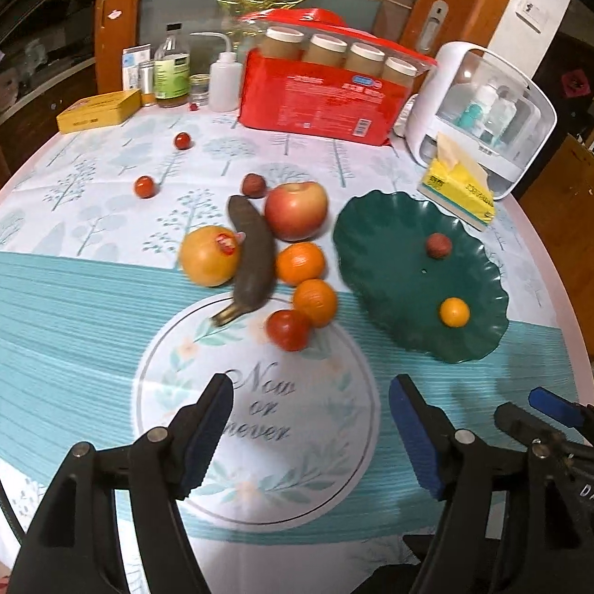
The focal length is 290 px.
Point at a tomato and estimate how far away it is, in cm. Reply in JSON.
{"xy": [287, 328], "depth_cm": 22.1}
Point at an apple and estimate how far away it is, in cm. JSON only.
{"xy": [295, 209], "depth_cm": 26.0}
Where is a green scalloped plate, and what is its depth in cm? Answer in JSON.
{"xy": [379, 234], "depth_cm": 33.3}
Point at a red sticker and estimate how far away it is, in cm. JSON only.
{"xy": [225, 243], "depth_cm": 22.5}
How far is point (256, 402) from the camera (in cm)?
21.2
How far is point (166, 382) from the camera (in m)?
0.202
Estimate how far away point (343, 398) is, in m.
0.229
